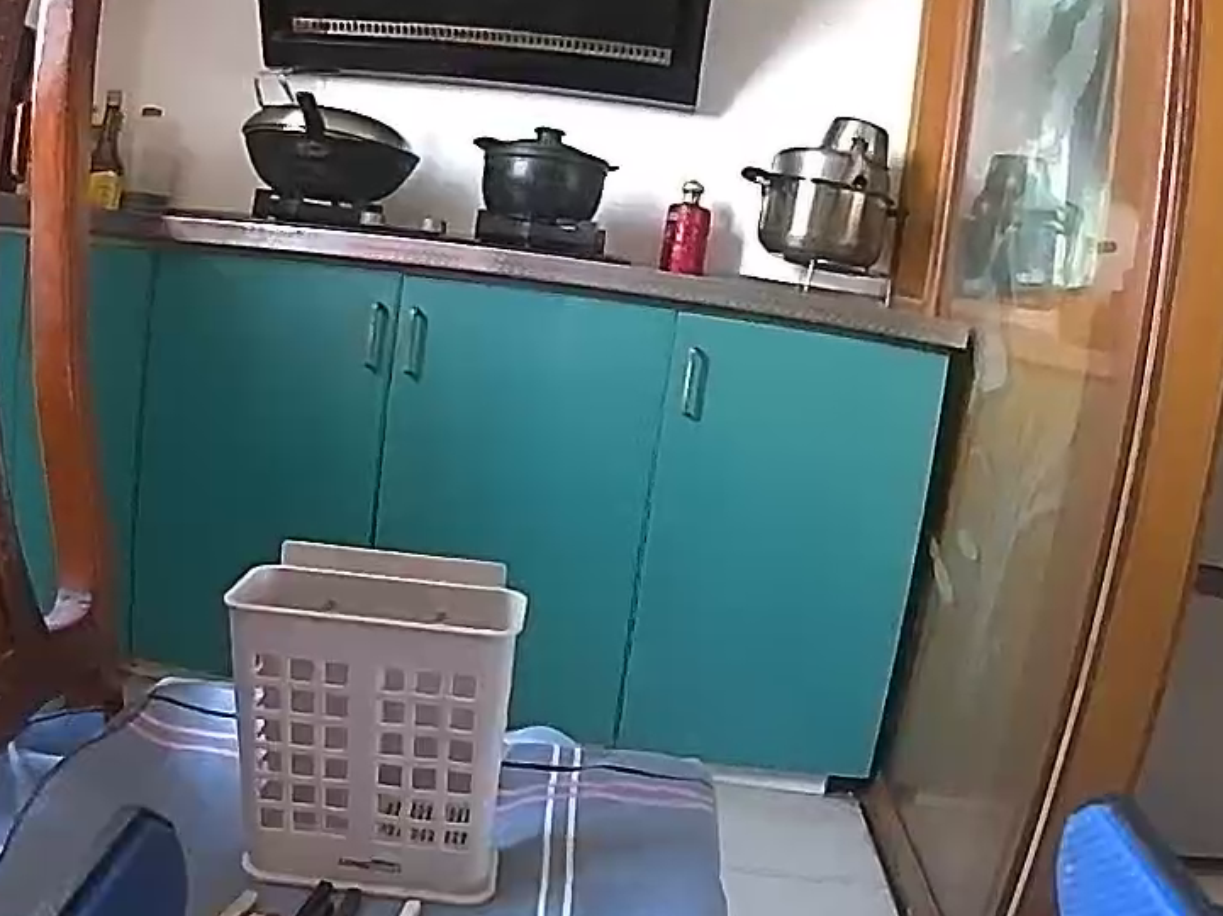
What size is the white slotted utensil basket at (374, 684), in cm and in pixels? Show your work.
Real size ≈ 16.1 cm
Edges: (343, 883), (382, 551)
Size in pixels = √((382 − 343)² + (883 − 551)²) = 334 px
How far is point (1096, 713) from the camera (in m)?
0.863
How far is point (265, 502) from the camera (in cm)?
142.9
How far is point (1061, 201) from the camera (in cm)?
103.8
